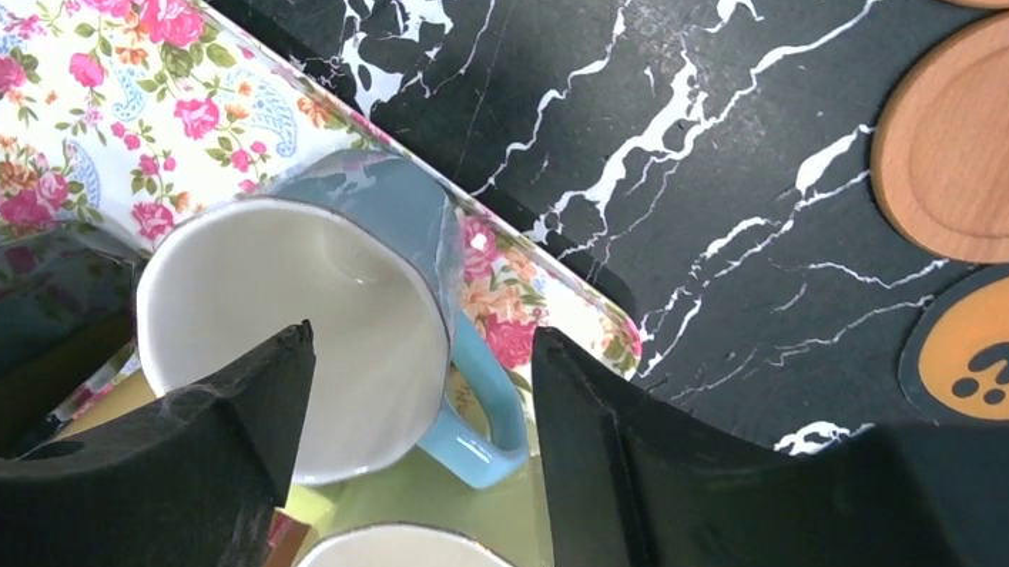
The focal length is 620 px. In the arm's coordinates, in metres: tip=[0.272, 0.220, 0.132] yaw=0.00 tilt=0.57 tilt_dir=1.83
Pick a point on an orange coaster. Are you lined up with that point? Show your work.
Orange coaster: at (962, 140)
Going straight down, the gripper lands at: (471, 223)
Offset right in the picture ~ 0.175 m
Offset up in the picture ~ 0.036 m
Picture right, in the arm's axes = (cos(yaw), sin(yaw)) = (cos(0.00), sin(0.00)) = (1.000, 0.000)
Picture up, in the arm's axes = (-sin(yaw), cos(yaw)) = (0.000, 1.000)
Move = offset right * picture right + offset up * picture up = 0.175 * (1.000, 0.000) + 0.036 * (0.000, 1.000) = (0.175, 0.036) m
New position = tip + move = (0.272, 0.220) + (0.175, 0.036) = (0.447, 0.256) m
Distance to move = sqrt(0.175**2 + 0.036**2) = 0.179 m
Lined up (within 0.02 m)? 0.179 >= 0.02, so no
